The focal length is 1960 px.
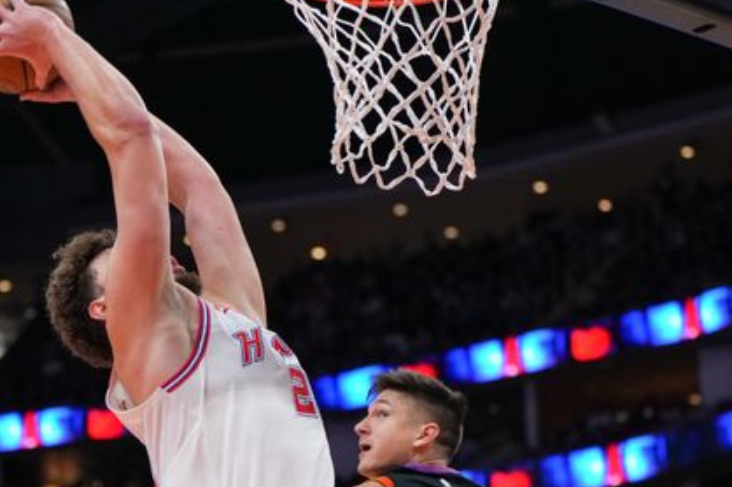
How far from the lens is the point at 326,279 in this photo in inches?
1582

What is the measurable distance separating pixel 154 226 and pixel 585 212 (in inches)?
1389

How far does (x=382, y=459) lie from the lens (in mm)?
6233

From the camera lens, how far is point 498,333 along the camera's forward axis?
117 feet

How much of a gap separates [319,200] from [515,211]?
4113mm

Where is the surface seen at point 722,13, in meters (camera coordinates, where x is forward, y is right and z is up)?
(6.58, 1.18, 0.76)

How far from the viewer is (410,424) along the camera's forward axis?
6238 mm

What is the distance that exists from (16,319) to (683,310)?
670 inches

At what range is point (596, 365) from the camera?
34630mm

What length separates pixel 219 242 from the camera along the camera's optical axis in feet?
16.8

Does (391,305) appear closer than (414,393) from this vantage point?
No

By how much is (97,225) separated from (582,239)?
9.68 metres

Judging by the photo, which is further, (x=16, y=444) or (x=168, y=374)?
(x=16, y=444)

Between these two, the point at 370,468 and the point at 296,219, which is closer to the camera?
the point at 370,468

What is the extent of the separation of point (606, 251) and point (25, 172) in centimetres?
1261

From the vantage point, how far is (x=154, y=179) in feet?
15.0

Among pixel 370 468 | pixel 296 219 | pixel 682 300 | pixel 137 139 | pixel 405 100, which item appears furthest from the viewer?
pixel 296 219

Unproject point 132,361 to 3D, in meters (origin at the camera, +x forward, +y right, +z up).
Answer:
(4.61, -0.55, -0.28)

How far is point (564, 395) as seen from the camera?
1439 inches

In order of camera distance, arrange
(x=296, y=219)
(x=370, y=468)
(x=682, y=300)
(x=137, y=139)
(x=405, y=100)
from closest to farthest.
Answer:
(x=137, y=139), (x=370, y=468), (x=405, y=100), (x=682, y=300), (x=296, y=219)

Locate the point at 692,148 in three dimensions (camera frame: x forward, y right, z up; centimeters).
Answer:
(3812, 628, 183)

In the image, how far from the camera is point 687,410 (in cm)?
3353

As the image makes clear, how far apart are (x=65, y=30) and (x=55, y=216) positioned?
36.4m
